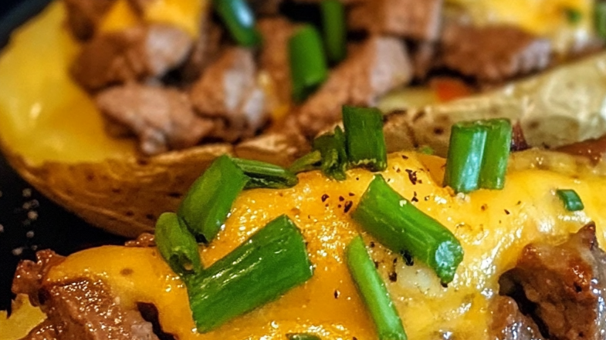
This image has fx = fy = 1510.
how far away is the chopped green onion @ <250, 274> from the camera in this shot
Give it in cm. Roughly is fine.
Roughly 23 centimeters.
how far away is the point at <237, 270> from the camera in this shot
Give it in cm. Roughly is fine.
Roughly 23 centimeters.
how far away is the point at <432, 294> from the camera in this shot
Give it in cm. Roughly is fine.
Roughly 24 centimeters.
how far away is the point at <204, 275> from the camera in this shot
Give it in cm. Roughly is fine.
Roughly 23 centimeters.
how far away is the point at <63, 288> from the camera in this shot
Give it in cm. Roughly is fine.
Roughly 24 centimeters.
Give the 3D distance separating the point at <63, 288> and the point at <204, 275>. Give it in cm. Roughly is fine.
Roughly 2 centimeters.
